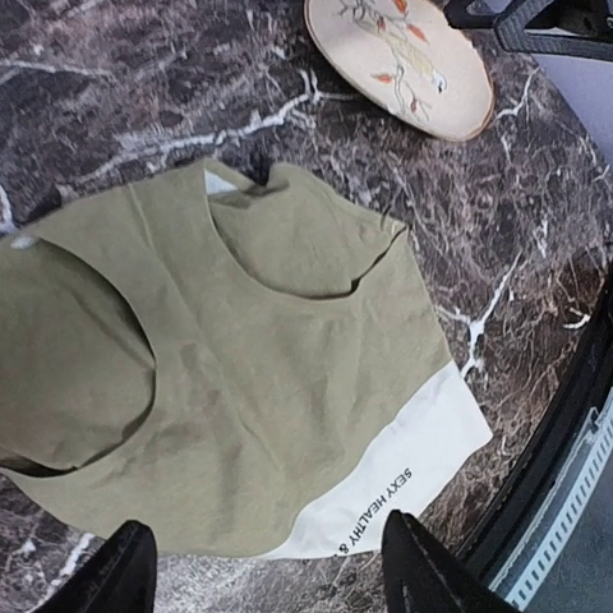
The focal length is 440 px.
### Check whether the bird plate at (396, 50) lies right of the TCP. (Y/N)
Y

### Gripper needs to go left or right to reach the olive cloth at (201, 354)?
left

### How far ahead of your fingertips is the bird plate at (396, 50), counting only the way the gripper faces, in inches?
about 13.3 in

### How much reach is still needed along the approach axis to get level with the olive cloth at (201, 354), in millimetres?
about 149 mm

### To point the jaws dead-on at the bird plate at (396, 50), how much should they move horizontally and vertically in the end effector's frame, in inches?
right: 4.7 in; up: 6.4 in

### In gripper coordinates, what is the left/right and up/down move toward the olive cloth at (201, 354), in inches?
left: 1.4 in; down: 1.4 in

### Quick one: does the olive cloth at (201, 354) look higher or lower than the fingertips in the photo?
higher

